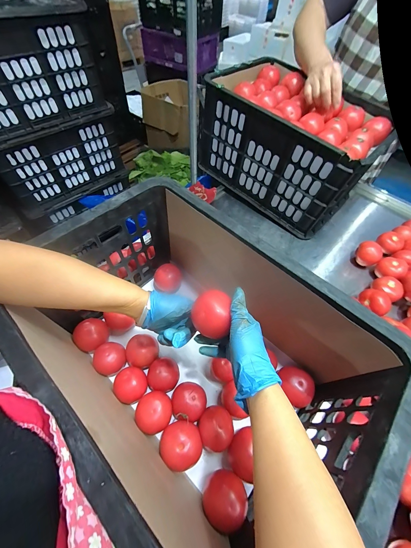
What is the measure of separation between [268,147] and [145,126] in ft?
4.920

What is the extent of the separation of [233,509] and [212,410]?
0.413 ft

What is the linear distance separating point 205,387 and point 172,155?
1298 mm

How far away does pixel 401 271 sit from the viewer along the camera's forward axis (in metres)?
0.582

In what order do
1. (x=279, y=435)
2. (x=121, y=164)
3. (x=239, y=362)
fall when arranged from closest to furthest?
(x=279, y=435), (x=239, y=362), (x=121, y=164)

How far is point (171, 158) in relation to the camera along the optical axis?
4.273 ft

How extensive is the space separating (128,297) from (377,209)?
100.6cm

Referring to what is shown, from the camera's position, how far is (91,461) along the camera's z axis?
194mm

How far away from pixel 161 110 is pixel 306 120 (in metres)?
1.331

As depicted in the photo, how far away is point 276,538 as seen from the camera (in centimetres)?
15.5

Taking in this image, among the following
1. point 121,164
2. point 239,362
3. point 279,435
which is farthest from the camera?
point 121,164

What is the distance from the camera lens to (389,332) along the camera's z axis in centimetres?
27.7

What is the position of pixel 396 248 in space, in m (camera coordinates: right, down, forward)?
(0.545, -0.073, 0.637)

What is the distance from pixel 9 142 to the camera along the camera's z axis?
0.718 m

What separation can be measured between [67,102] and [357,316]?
3.481 feet

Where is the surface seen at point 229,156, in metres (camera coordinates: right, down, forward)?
(0.077, -0.381, 0.726)

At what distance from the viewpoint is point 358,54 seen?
2.131 feet

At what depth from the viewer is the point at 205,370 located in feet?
1.560

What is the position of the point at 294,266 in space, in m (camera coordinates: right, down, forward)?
(0.129, -0.010, 0.321)

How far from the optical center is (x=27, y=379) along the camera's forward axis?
0.224 meters

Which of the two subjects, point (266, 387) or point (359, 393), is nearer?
point (266, 387)

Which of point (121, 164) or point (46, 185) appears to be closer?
point (46, 185)

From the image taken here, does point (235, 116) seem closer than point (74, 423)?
No
